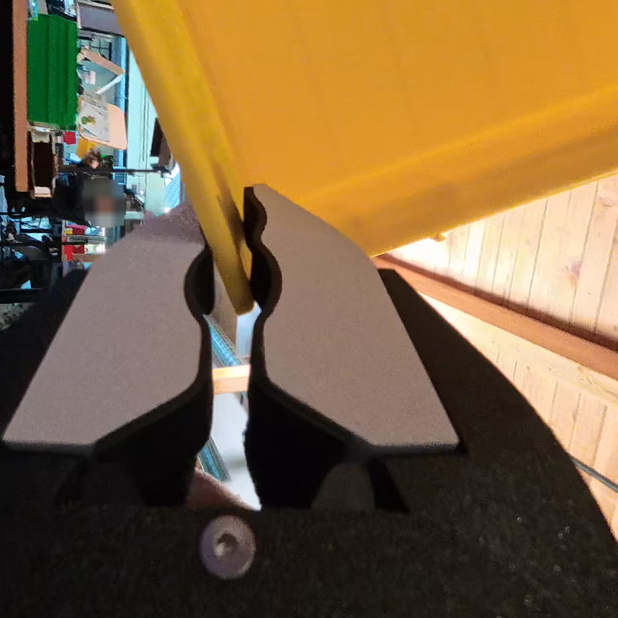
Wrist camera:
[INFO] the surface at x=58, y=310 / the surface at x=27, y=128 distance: 1302 mm
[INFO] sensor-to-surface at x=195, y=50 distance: 162 mm
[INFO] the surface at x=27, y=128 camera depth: 1056 mm
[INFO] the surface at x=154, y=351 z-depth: 75 mm
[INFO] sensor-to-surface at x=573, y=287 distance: 2858 mm
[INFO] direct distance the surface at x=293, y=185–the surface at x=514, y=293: 3244 mm
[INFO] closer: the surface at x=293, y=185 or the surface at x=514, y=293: the surface at x=293, y=185
